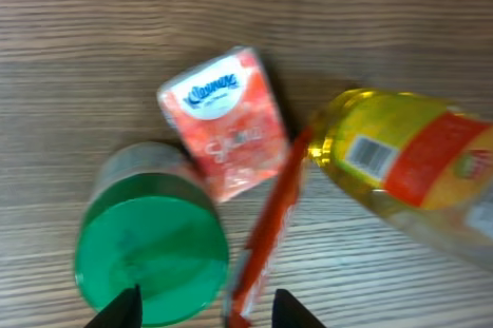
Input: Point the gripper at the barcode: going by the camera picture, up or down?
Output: up
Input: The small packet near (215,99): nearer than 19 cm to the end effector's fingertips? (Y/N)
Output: Y
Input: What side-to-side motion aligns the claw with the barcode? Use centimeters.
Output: right 8.1 cm
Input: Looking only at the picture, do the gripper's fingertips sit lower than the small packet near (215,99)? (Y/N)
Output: Y
